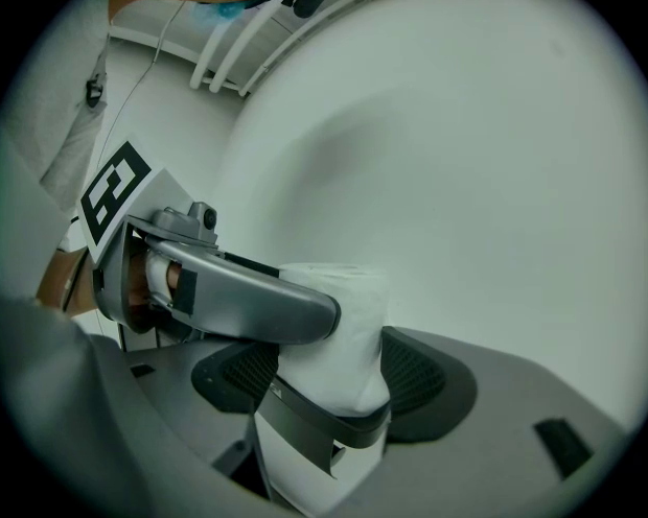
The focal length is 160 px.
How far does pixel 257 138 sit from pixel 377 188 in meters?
0.560

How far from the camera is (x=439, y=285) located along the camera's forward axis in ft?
0.393

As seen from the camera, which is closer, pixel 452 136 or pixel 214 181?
pixel 452 136

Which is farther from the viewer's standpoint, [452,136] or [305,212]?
[305,212]

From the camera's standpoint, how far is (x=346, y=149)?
202 mm

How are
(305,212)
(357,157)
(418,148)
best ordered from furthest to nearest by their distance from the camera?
(305,212) → (357,157) → (418,148)

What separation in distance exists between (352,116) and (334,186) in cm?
13.2

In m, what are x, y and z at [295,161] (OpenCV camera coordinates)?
(-0.059, -0.197, 0.284)

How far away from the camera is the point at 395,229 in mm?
151

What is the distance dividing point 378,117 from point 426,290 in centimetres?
23.3

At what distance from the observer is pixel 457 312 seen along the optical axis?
4.21 inches

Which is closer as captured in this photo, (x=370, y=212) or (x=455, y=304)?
(x=455, y=304)

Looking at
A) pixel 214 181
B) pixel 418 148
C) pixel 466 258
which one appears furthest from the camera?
pixel 214 181

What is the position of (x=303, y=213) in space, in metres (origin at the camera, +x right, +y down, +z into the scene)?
(-0.033, -0.073, 0.247)

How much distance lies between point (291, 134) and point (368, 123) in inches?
8.71

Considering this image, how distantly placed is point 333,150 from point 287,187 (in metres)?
0.115

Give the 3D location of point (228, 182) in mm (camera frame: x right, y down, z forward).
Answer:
(-432, -342, 603)

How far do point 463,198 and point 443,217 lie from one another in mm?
26

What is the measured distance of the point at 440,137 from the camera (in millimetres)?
119

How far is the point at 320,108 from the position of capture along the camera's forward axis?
0.255m

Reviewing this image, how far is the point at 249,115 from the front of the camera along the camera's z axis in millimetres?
669

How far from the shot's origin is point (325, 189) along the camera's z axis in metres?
0.221

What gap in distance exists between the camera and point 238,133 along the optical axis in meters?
0.721
